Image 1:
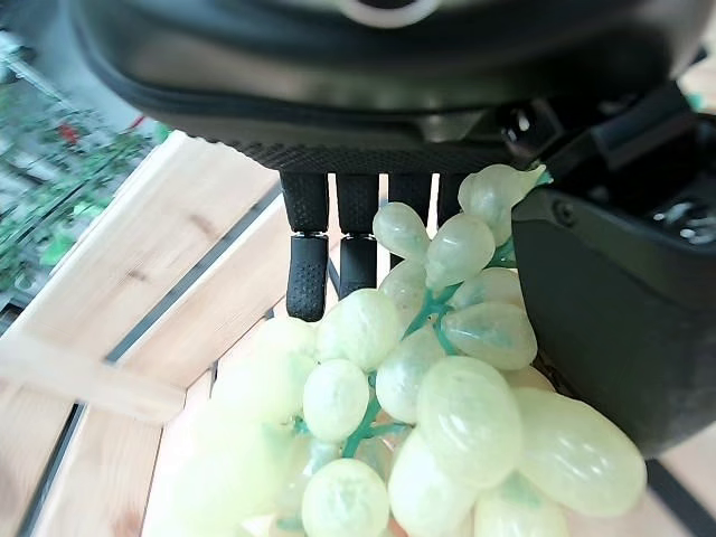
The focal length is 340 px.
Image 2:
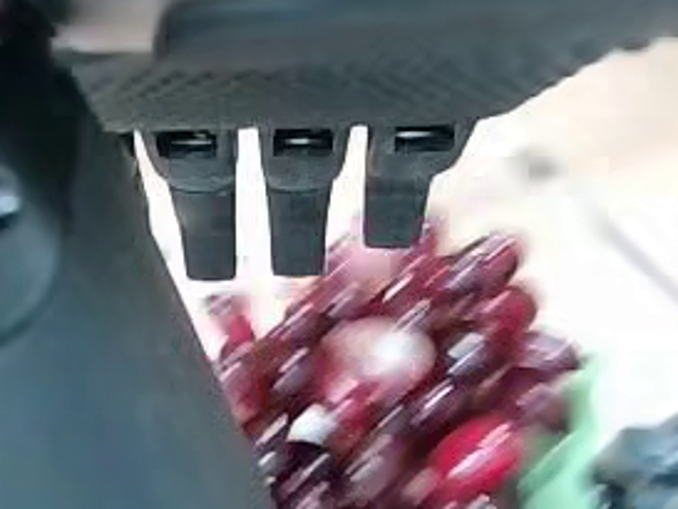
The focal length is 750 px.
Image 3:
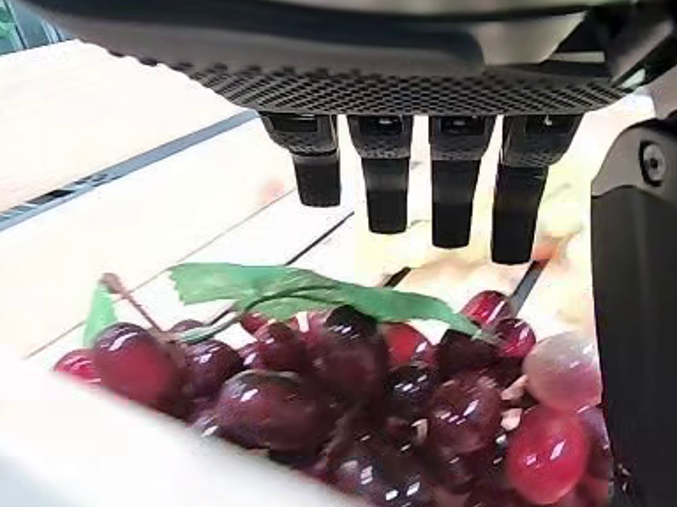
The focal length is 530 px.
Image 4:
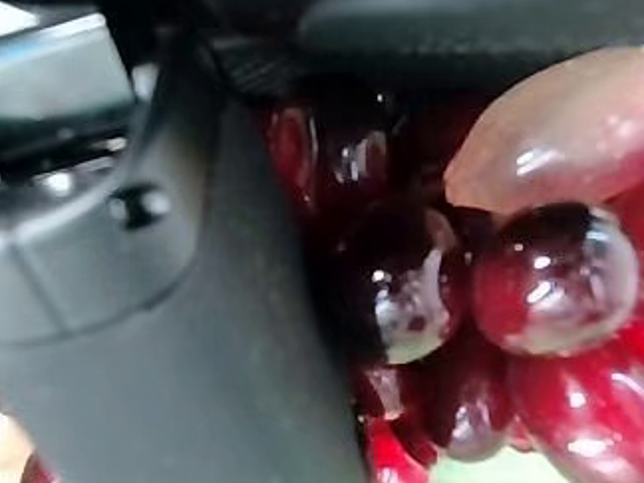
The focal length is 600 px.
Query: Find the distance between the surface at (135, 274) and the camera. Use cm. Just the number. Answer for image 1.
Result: 27.7
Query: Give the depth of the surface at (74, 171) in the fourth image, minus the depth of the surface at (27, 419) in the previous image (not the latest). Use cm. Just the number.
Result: -4.8
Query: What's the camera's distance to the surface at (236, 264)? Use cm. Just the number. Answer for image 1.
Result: 28.6
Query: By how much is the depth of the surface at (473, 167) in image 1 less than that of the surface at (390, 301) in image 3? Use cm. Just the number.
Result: 6.1
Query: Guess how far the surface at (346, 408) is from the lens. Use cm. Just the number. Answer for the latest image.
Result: 7.4
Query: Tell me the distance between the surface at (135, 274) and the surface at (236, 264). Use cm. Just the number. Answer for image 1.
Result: 8.0
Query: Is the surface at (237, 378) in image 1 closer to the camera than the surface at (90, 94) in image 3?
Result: Yep
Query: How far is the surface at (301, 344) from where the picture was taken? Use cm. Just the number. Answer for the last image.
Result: 6.5
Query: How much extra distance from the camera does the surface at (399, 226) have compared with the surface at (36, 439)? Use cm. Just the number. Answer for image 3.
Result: 6.3
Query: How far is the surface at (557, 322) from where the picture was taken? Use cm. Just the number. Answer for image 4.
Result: 7.2
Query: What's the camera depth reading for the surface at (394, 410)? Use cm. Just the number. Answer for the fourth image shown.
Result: 9.0
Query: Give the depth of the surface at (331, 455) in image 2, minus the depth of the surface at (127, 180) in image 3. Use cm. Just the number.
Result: -12.3
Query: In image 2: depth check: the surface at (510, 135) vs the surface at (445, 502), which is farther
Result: surface at (510, 135)
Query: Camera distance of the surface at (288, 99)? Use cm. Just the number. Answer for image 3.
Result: 8.6
